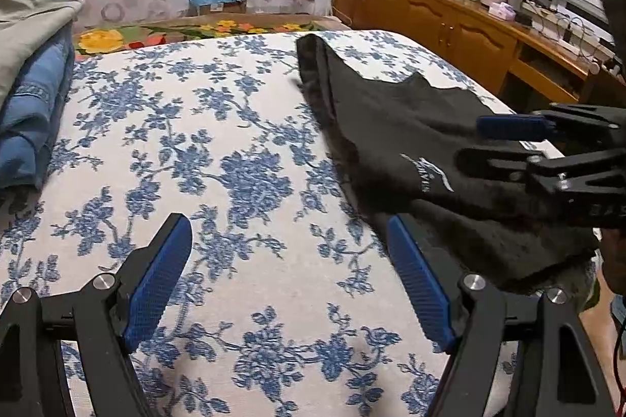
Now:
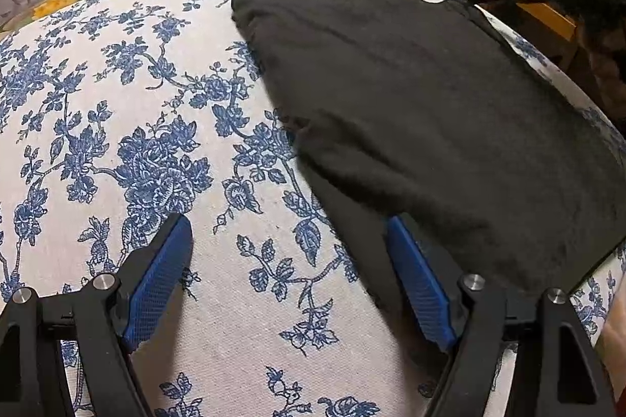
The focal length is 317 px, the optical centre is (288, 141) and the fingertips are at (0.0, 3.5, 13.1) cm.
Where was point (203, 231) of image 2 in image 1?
[286, 220]
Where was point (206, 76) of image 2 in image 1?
[283, 124]
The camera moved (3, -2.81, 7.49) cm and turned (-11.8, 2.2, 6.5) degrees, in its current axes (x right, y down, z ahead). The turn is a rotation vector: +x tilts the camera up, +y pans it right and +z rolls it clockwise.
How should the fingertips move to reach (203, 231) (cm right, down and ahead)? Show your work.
In image 1: (286, 220)
Lens distortion: too large to triangulate
Depth by eye ≈ 12.1 cm
Right of the camera ≈ -3.4 cm
Down from the camera ≈ 3.6 cm
Offset = (right, down, depth) - fingertips = (-3.4, 3.6, 12.1) - (0.0, 3.5, 13.1) = (-3.4, 0.1, -1.0) cm
Would the fingertips close on that exact spot? maybe
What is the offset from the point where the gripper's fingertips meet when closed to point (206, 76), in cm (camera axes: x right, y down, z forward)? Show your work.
In image 1: (283, 124)
Lens distortion: small
With the camera's turn undone = (283, 124) rotated by (11.8, -2.2, -6.5) degrees = (265, 58)
Disparity in x = 265 - 206 = 59 px
Pixels from centre = 265 - 288 = -23 px
Depth = (focal length * move right - pixels from centre * move ahead) / disparity = (317 * 3 - (-23) * 7.49) / 59 = (951 - (-172.27)) / 59 = 1123.27 / 59 = 19.0 cm
Right of the camera ≈ -5.1 cm
Down from the camera ≈ -4.1 cm
Offset = (right, down, depth) - fingertips = (-5.1, -4.1, 19.0) - (0.0, 3.5, 13.1) = (-5.1, -7.6, 5.9) cm
Would the fingertips close on that exact spot? no
